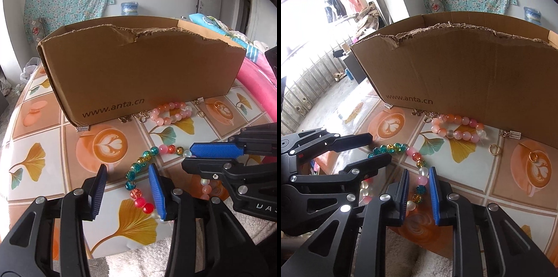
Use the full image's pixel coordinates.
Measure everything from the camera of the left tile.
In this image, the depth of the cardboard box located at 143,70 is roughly 12.1 cm.
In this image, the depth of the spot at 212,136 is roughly 16.3 cm.
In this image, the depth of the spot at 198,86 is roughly 17.4 cm.
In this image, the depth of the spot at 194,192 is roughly 12.1 cm.
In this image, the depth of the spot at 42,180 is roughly 11.2 cm.
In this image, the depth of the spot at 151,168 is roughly 11.5 cm.
